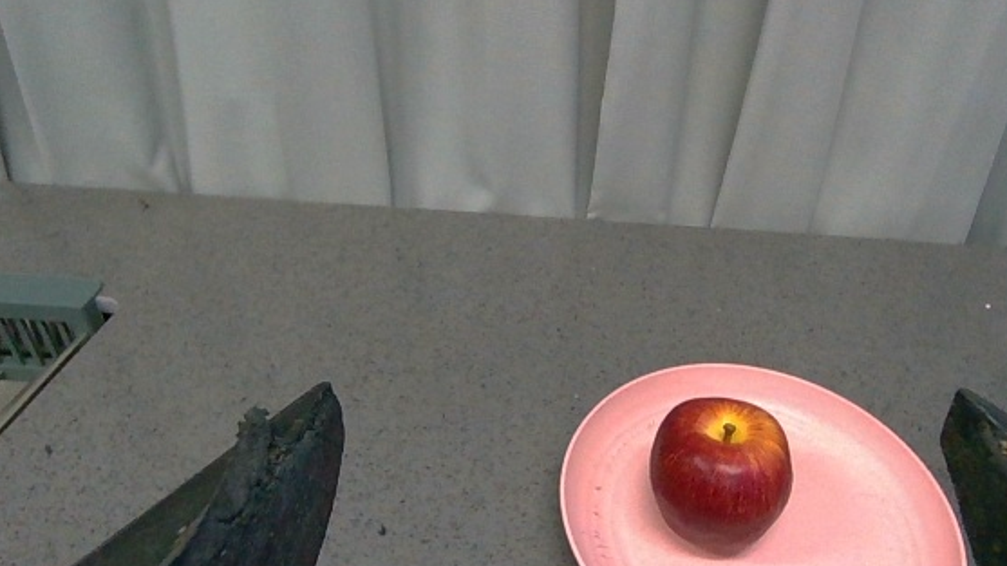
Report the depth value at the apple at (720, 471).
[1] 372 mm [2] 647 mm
[1] 372 mm
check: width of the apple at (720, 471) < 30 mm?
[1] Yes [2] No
[2] No
